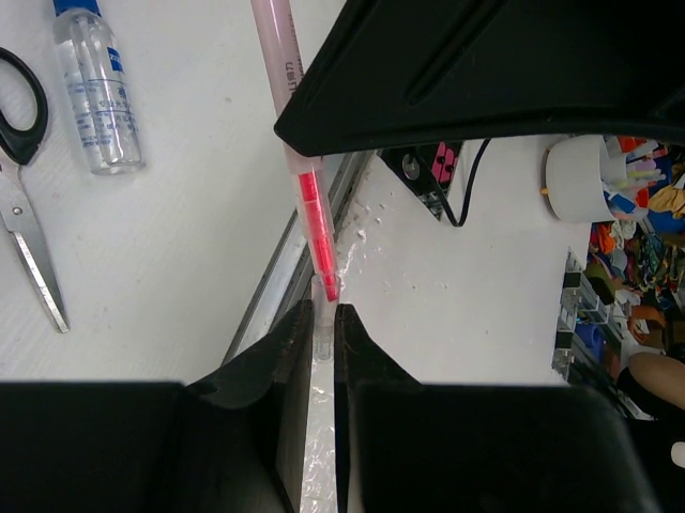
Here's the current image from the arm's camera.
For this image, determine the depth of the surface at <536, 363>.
It's roughly 66.3 cm from the lens.
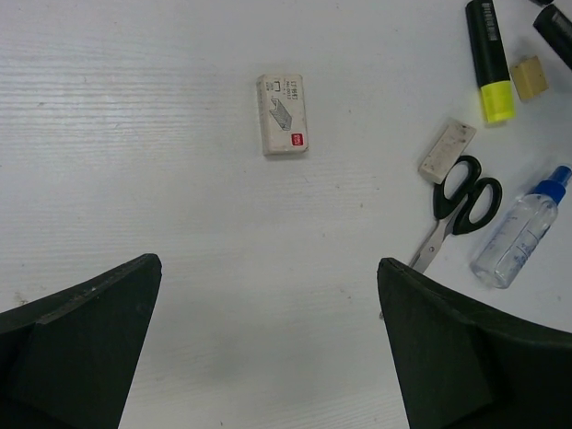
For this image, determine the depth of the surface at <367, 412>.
It's roughly 28.8 cm from the lens.
